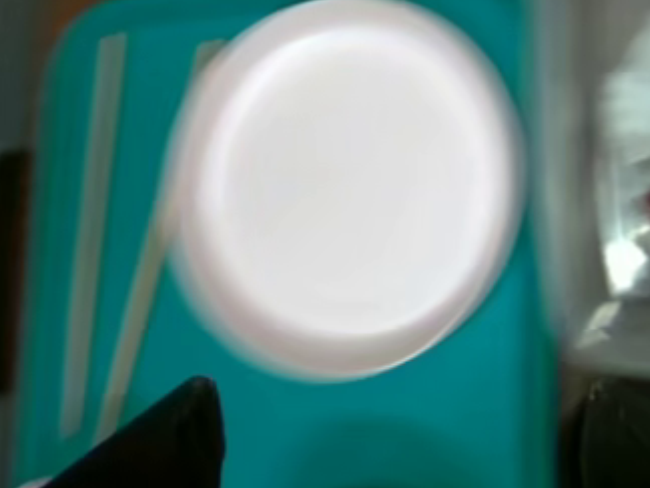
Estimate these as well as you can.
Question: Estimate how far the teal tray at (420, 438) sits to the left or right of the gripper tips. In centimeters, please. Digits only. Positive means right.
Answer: 0.9

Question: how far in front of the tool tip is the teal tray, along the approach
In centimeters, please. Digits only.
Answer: 15.7

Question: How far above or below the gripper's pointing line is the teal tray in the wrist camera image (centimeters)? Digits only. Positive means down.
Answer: 17.2

